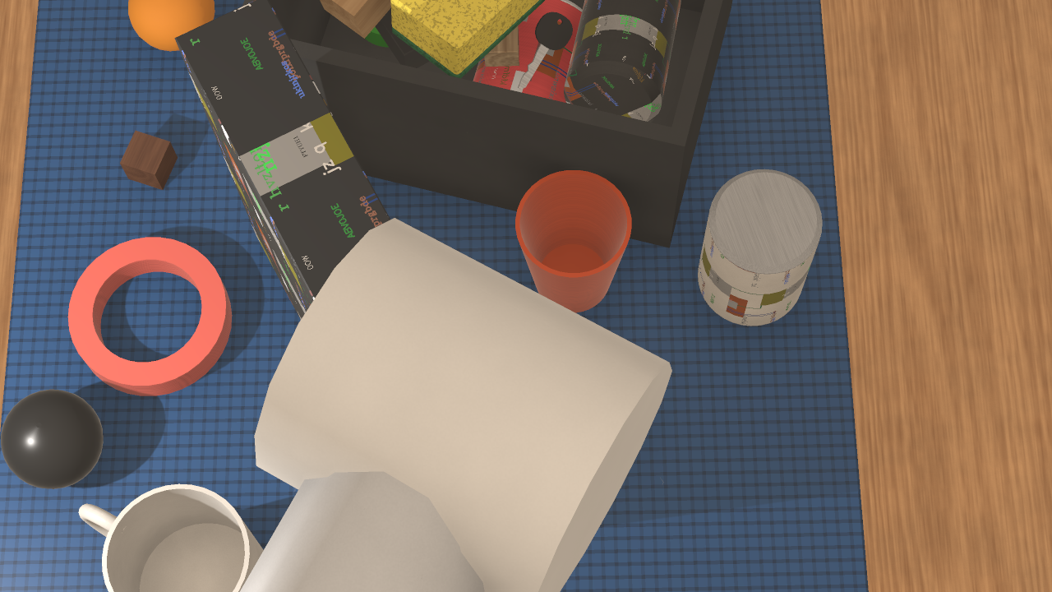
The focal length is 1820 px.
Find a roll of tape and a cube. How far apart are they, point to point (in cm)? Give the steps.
Roll of tape: at (121, 271), depth ~ 127.9 cm
Cube: at (149, 159), depth ~ 129.8 cm
Offset across the image ~ 8.2 cm
Depth offset = 129.8 - 127.9 = 1.9 cm
Distance = sqrt(offset across the image**2 + depth offset**2) = sqrt(8.2**2 + 1.9**2) = 8.4 cm
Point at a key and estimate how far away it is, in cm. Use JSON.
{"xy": [547, 40], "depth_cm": 125.2}
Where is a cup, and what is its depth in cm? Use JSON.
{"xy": [573, 236], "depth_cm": 128.5}
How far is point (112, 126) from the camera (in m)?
1.34
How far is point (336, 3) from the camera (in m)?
1.22
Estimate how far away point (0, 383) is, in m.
2.11
